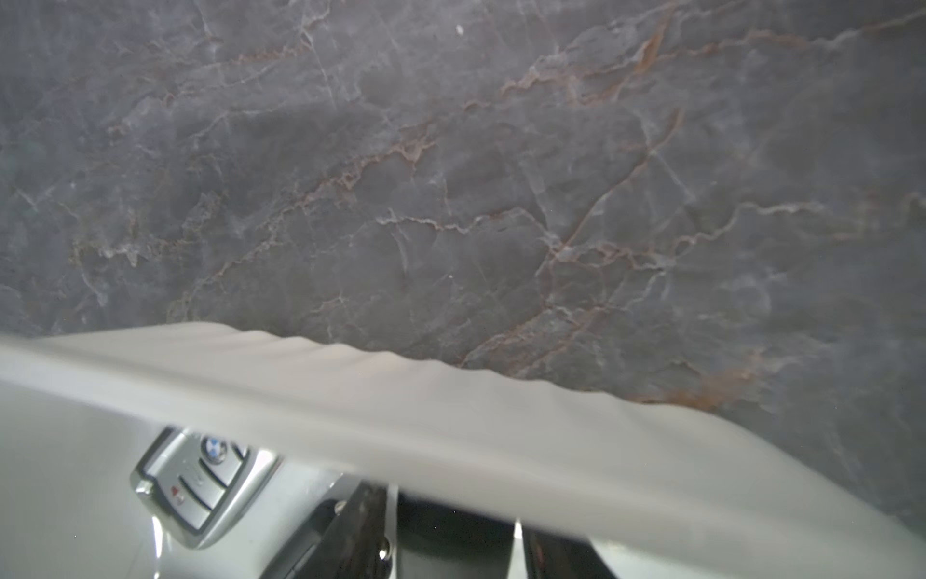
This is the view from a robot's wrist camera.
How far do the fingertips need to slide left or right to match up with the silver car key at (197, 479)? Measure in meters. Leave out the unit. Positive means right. -0.091
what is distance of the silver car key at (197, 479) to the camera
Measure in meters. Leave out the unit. 0.114
